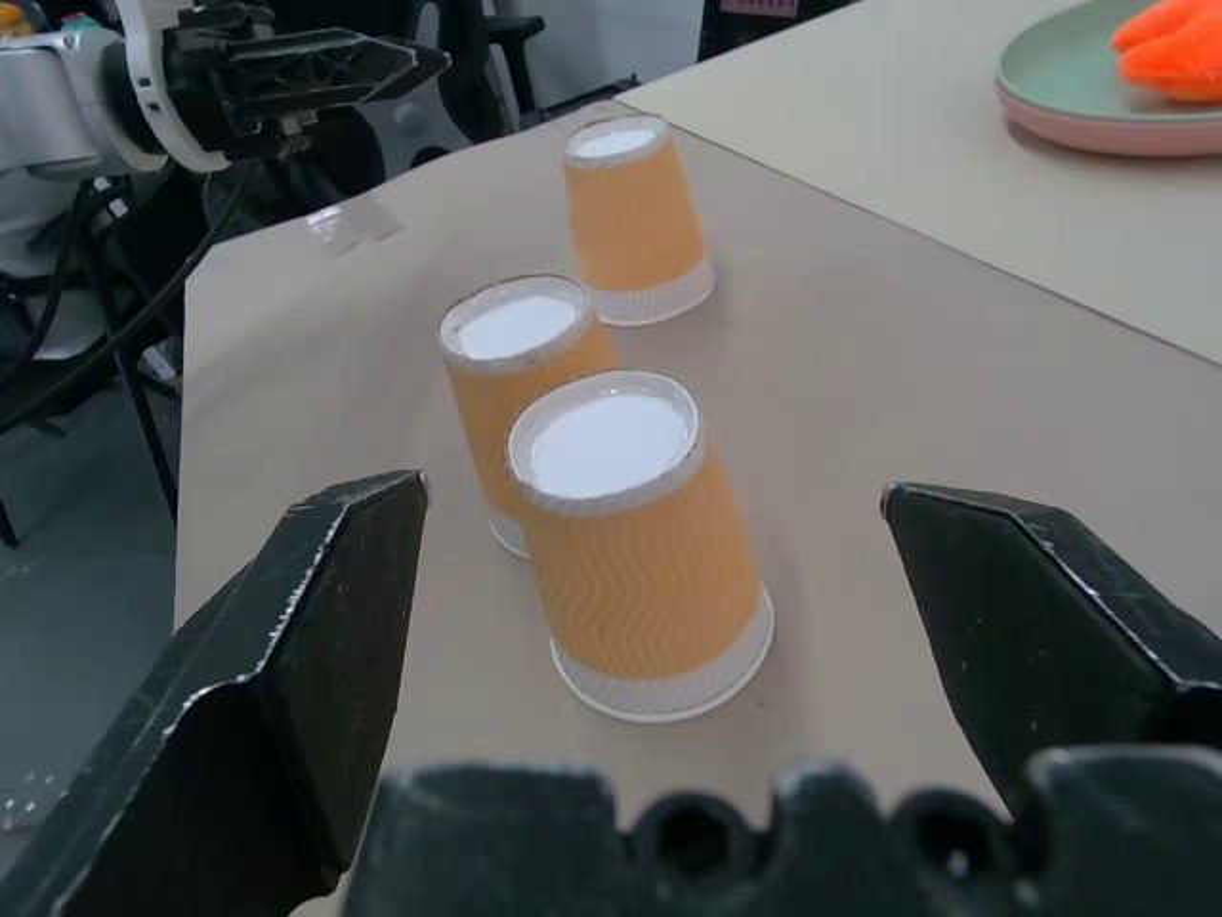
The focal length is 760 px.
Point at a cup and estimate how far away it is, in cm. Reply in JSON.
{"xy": [655, 597], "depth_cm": 19.7}
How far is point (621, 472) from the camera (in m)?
0.188
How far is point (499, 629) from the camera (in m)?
0.269
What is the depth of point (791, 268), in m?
0.412
